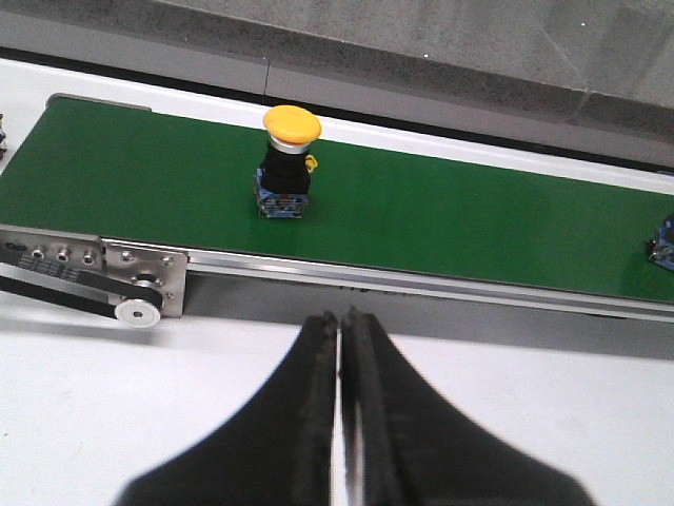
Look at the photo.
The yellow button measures 4 centimeters across.
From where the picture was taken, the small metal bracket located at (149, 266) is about 34 centimeters away.
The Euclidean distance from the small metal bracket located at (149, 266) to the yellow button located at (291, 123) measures 13 centimeters.
